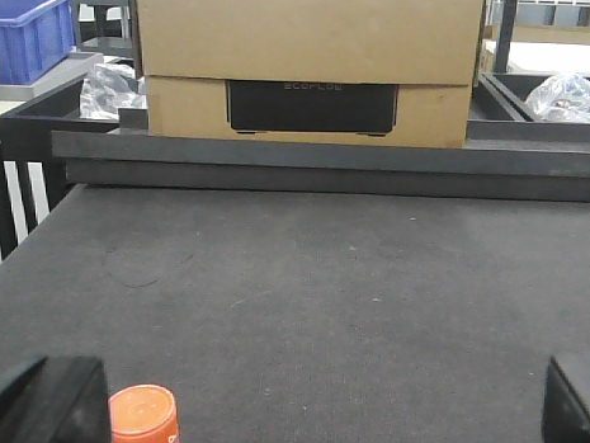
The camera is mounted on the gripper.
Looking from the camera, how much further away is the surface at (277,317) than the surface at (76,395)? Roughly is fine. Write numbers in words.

twenty-one inches

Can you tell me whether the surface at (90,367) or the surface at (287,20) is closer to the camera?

the surface at (90,367)

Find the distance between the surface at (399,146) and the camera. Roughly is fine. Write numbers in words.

thirty-four inches

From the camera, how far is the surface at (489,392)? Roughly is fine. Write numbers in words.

twenty-one inches

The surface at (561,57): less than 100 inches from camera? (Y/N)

Y

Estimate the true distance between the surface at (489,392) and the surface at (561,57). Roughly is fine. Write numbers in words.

seventy-six inches

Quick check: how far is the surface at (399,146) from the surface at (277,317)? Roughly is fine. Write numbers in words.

fourteen inches

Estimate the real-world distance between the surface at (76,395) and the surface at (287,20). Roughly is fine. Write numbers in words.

thirty-one inches

